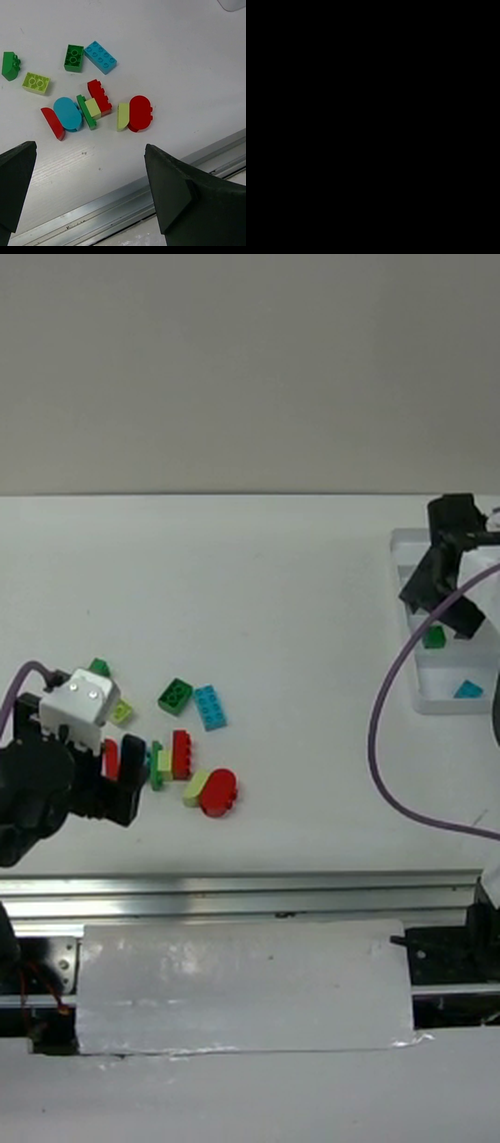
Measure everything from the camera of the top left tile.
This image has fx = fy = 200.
In the left-right direction, the legos @ (100, 97) is displaced from the claw by 1 centimetre right.
The gripper's remaining advance to be level with the legos @ (100, 97) is 19 centimetres.
